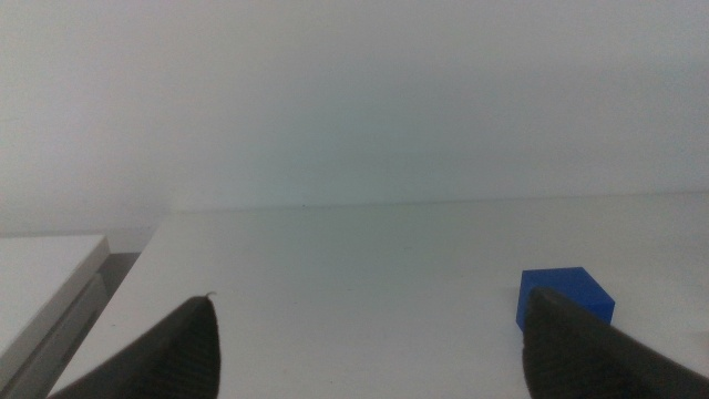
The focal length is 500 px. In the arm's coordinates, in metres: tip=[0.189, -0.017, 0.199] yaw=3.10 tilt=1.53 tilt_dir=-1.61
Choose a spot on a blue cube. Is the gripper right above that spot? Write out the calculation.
Blue cube: pixel (566, 280)
Where the gripper would land: below the picture
Gap right in the picture ≈ 0.161 m
Gap up in the picture ≈ 0.235 m
Picture right, in the arm's axes = (cos(yaw), sin(yaw)) = (cos(3.10), sin(3.10)) = (-0.999, 0.042)
Picture up, in the arm's axes = (-sin(yaw), cos(yaw)) = (-0.042, -0.999)
Move = gap right * picture right + gap up * picture up = 0.161 * (-0.999, 0.042) + 0.235 * (-0.042, -0.999) = (-0.171, -0.228) m
New position = tip + move = (0.189, -0.017) + (-0.171, -0.228) = (0.018, -0.245) m
Length of the move = sqrt((-0.171)^2 + (-0.228)^2) = 0.285 m
Lined up (within 0.02 m)? 0.285 >= 0.02, so no
